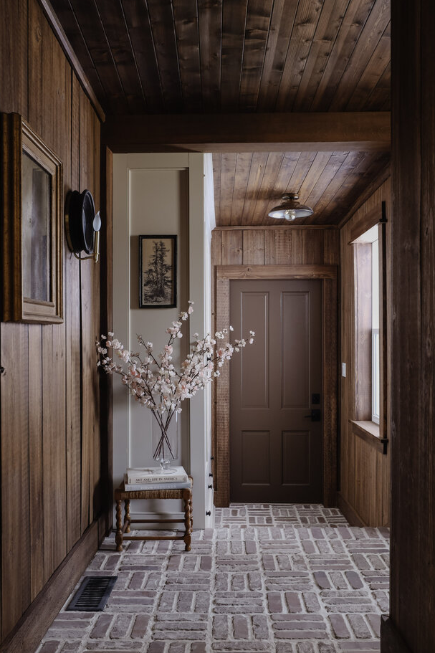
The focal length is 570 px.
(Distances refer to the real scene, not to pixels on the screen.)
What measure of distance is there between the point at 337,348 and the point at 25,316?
4.20 m

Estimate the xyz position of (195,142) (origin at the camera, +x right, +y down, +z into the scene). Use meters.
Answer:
(-0.13, -1.07, 3.39)

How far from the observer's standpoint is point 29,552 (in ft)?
6.95

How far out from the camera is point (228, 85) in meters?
3.08

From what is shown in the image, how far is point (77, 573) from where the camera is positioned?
2.73 metres

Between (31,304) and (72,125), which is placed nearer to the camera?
(31,304)

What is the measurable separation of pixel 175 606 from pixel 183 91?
8.47 ft

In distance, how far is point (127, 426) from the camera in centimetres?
354

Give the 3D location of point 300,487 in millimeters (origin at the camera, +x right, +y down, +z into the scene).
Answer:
(847, 1636, 5791)

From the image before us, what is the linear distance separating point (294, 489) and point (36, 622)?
3.99 meters

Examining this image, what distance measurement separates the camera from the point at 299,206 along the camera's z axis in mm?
4594

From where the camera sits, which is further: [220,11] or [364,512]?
[364,512]

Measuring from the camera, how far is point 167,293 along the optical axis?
3.62m

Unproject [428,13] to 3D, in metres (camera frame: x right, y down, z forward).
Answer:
(0.62, -0.91, 1.70)

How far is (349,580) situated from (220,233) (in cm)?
392

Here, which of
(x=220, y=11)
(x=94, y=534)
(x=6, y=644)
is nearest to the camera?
(x=6, y=644)

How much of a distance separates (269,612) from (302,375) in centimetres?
356

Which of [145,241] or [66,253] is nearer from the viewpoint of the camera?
[66,253]

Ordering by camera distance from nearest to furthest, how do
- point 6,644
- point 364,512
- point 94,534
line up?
1. point 6,644
2. point 94,534
3. point 364,512

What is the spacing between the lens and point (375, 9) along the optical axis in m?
2.42

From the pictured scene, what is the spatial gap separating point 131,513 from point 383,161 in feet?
9.53

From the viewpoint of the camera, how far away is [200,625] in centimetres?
229

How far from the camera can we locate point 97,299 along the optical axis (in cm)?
339
